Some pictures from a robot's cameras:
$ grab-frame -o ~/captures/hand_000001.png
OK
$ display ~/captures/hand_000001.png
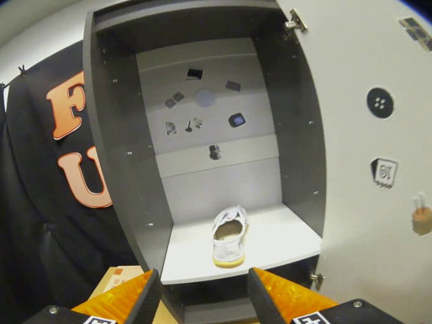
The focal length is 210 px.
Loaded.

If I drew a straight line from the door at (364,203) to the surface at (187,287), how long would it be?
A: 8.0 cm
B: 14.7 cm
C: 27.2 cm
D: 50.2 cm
D
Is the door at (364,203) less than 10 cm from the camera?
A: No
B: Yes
A
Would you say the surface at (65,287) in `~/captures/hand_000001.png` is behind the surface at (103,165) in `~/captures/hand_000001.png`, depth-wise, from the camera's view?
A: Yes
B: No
A
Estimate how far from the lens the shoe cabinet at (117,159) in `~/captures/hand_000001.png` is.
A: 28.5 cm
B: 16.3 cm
A
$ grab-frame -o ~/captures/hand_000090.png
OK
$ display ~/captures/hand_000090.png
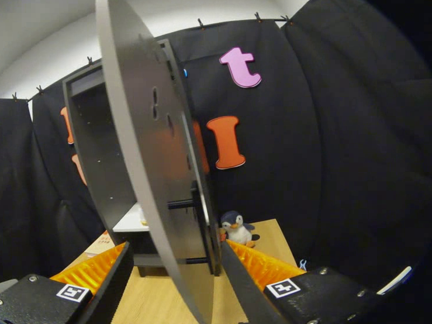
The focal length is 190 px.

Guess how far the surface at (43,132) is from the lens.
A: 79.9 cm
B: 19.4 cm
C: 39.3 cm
A
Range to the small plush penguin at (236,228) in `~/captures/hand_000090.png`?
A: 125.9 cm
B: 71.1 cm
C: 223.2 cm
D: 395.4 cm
B
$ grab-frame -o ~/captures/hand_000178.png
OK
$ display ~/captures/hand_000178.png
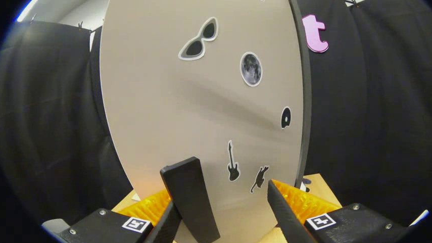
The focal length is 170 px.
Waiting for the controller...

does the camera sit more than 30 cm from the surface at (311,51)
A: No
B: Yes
B
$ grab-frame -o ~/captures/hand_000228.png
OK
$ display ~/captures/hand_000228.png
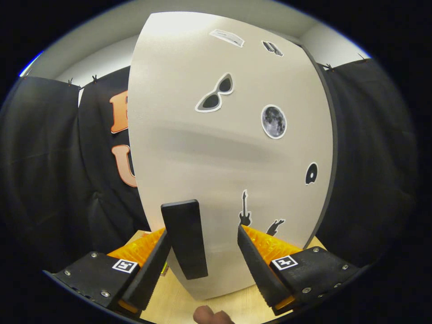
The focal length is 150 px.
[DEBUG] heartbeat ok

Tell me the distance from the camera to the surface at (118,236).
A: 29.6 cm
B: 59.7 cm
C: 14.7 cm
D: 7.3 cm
B
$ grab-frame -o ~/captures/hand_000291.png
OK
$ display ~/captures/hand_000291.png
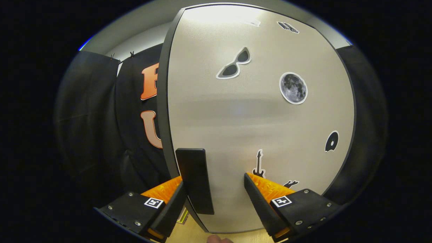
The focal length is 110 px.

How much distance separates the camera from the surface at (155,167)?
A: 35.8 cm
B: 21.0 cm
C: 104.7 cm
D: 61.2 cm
D
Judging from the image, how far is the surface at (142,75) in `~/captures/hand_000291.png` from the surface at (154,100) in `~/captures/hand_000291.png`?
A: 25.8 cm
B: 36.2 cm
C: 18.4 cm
A
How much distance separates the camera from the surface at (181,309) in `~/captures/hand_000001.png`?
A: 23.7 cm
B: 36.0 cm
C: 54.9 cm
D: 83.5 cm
B
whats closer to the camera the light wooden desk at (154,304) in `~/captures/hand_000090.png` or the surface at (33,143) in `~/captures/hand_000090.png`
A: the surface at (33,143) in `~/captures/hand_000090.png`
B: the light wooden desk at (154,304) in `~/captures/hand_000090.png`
B
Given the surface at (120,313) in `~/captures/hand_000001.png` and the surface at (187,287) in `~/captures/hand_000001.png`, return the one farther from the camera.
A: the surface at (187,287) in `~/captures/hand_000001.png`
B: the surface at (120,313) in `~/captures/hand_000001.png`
A
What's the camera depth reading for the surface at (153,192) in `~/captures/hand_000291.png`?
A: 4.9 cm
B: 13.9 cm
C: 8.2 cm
C
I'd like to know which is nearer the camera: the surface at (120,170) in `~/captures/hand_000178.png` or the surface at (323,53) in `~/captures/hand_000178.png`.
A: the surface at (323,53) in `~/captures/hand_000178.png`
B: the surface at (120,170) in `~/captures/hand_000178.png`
A
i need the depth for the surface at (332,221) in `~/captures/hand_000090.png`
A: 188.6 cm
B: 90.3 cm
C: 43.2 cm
B
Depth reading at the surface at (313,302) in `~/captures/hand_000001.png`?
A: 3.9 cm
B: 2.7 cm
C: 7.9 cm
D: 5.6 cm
C
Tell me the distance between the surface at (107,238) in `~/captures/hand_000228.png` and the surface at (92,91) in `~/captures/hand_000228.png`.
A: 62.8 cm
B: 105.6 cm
B
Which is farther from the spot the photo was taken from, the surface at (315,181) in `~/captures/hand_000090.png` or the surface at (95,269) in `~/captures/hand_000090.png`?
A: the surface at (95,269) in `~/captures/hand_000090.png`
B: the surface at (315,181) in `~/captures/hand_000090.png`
B
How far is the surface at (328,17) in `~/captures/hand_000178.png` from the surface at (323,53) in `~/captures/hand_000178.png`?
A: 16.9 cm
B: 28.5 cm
B
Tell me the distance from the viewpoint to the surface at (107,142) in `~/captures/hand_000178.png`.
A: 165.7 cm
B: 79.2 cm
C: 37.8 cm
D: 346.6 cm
B
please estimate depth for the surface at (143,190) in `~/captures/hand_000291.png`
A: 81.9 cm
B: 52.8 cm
B
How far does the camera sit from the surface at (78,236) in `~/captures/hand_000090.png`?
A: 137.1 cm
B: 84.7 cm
B
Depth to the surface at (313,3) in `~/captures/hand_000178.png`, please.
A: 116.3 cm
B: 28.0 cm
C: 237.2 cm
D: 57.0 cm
D
